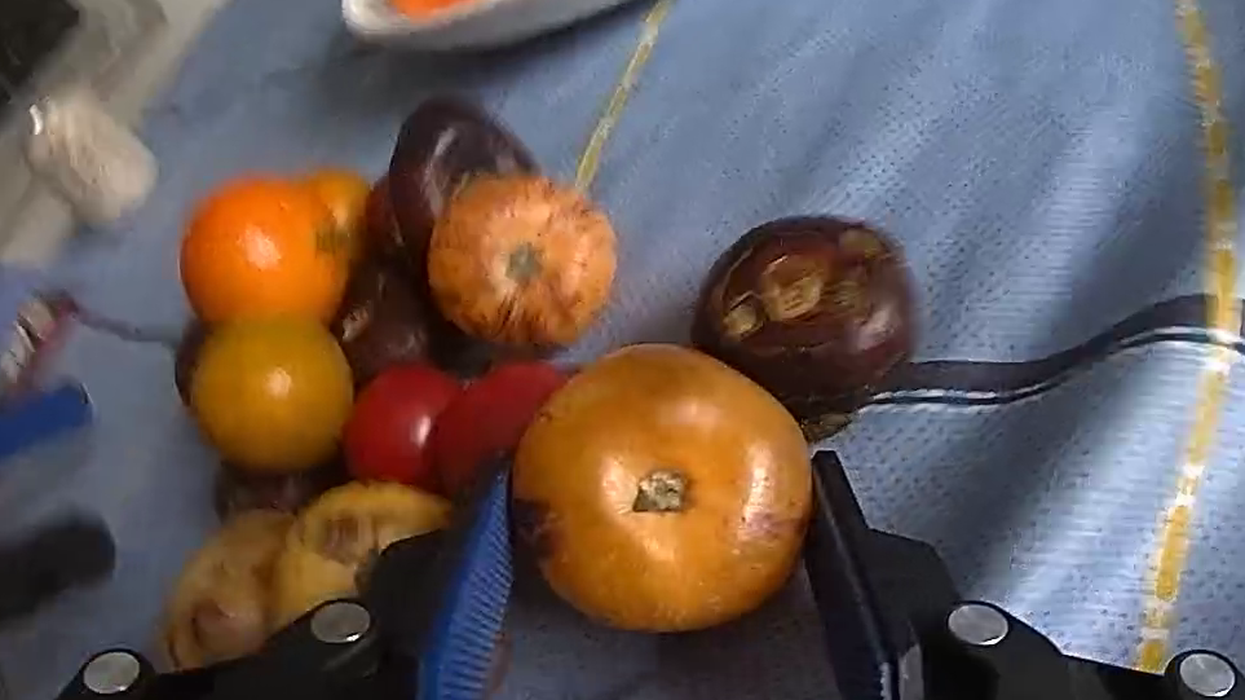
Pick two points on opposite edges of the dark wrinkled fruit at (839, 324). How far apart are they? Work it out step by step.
Actual size ≈ 3.7 cm
Opposite edges: (731, 248), (899, 366)
Size in the image = √((899 - 731)² + (366 - 248)²) = 205 px
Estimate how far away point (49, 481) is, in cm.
27.6
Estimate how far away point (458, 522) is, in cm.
10.1
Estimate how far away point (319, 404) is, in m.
0.154
